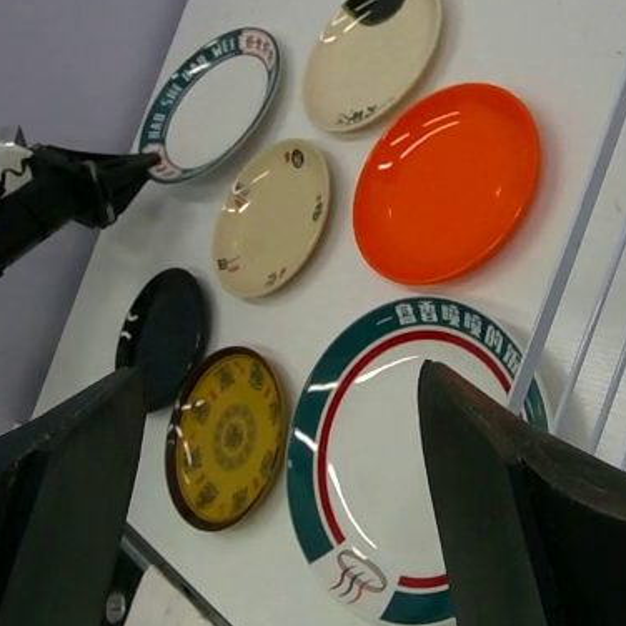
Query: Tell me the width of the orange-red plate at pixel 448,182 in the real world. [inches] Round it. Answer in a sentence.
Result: The breadth of the orange-red plate at pixel 448,182 is about 6 inches.
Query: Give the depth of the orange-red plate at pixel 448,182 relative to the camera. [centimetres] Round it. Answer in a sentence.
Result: The orange-red plate at pixel 448,182 appears at a camera distance of 47 centimetres.
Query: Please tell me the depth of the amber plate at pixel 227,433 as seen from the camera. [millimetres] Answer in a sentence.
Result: The amber plate at pixel 227,433 appears at a camera distance of 557 millimetres.
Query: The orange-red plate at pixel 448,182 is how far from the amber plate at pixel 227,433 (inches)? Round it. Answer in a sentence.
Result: Measured point to point, the amber plate at pixel 227,433 and the orange-red plate at pixel 448,182 are 11 inches apart.
